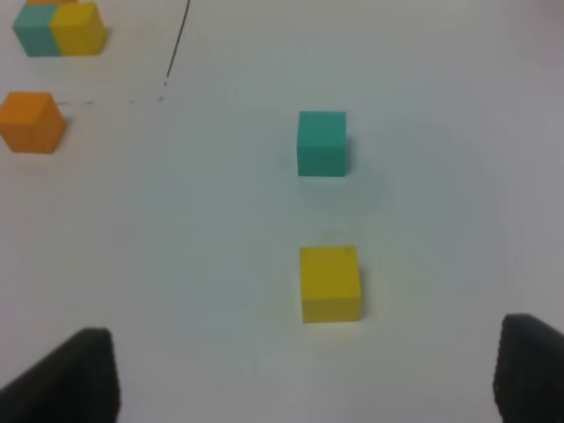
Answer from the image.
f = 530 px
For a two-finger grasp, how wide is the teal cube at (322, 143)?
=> About 4.1 cm, judging by the image.
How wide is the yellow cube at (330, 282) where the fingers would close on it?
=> It's about 4.0 cm across.
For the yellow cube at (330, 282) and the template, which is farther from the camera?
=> Looks like the template.
